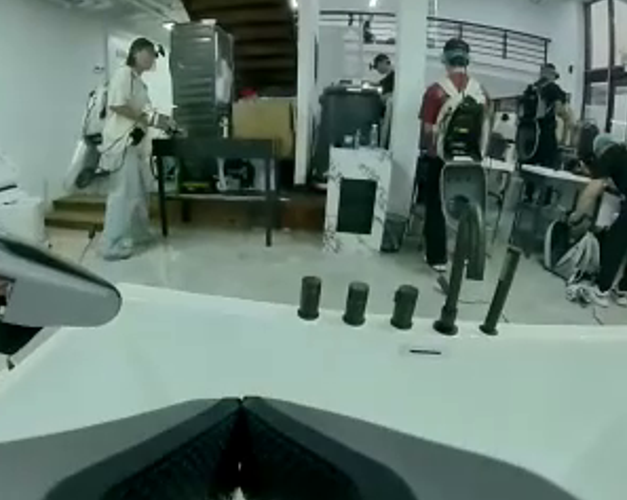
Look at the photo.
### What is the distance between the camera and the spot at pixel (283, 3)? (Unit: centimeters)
297.2 cm

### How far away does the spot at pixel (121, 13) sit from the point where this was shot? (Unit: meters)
3.281 m

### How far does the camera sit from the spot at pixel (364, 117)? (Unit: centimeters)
277.2 cm

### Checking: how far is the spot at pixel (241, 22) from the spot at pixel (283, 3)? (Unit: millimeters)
570 mm

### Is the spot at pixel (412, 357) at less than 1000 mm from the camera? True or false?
true

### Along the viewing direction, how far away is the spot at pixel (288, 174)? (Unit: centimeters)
306.2 cm

